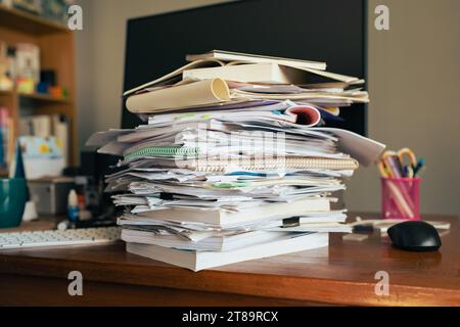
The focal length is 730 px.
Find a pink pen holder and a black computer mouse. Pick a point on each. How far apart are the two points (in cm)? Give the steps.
Pink pen holder: at (401, 198), depth ≈ 168.4 cm
Black computer mouse: at (415, 237), depth ≈ 122.5 cm
Offset across the image ≈ 9.5 cm
Depth offset = 168.4 − 122.5 = 45.9 cm
Straight-line distance = √(offset across the image² + depth offset²) = √(9.5² + 45.9²) = 46.9 cm
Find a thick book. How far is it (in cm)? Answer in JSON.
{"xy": [229, 255], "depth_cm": 111.6}
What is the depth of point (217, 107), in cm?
118.2
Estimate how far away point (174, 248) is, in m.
1.13
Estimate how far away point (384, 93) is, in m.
2.40
